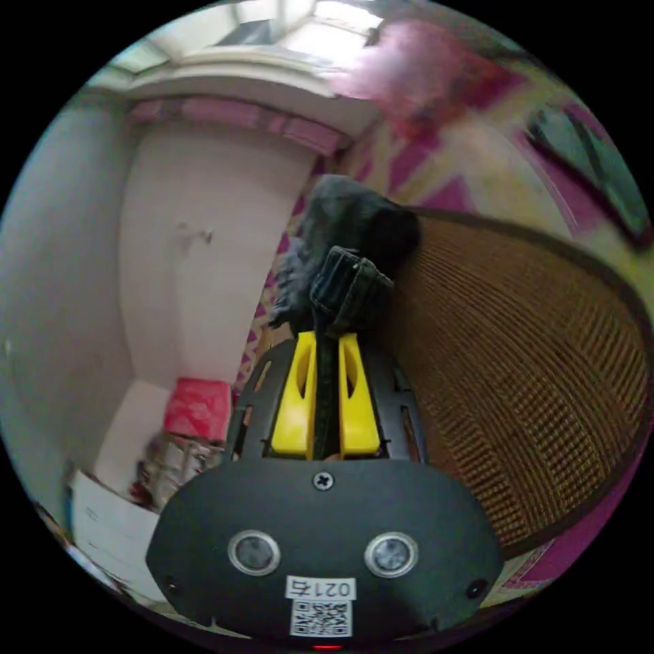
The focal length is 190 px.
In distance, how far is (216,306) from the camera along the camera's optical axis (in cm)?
230.2

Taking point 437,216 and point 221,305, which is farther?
point 221,305

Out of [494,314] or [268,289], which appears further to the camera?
[268,289]

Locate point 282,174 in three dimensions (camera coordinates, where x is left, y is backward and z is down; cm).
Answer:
(48.7, -156.0, -161.3)

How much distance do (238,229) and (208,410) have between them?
276.8 cm

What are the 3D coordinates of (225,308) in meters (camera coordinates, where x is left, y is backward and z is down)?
(1.376, -2.335, -0.320)

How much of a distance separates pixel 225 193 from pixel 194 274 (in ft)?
3.41

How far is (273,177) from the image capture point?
156.0 cm

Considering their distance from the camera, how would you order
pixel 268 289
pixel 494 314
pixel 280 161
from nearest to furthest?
pixel 494 314
pixel 280 161
pixel 268 289

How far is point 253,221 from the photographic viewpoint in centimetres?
179.0

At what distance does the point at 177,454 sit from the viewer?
7.305 ft

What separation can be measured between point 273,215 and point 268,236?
24.1cm

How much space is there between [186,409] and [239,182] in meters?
3.35

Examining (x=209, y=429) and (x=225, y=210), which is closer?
(x=225, y=210)

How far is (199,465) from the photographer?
2.29 metres

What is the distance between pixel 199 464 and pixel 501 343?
381.7 centimetres

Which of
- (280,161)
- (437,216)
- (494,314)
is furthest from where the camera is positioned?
(280,161)

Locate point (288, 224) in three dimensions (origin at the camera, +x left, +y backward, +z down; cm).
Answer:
(44.9, -188.4, -116.9)

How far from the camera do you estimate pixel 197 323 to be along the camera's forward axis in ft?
7.81

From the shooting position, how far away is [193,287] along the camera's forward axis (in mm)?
2070

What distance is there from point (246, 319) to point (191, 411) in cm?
188.3

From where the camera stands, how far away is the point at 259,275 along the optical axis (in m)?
2.17

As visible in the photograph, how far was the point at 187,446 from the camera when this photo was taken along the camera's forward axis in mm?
2390
